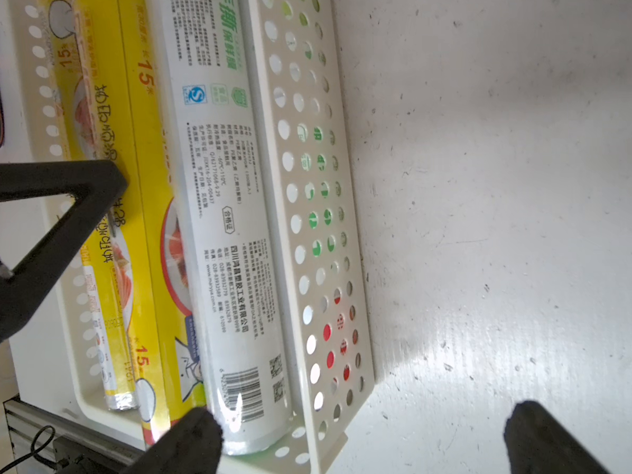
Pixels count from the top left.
With the gripper as reference, the white basket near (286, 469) sits to the left.
The gripper's vertical error to the white basket, expressed in its own frame, is 4.1in down.
Measured along the approach axis, the fingertips are short of the white basket by 2.1in.
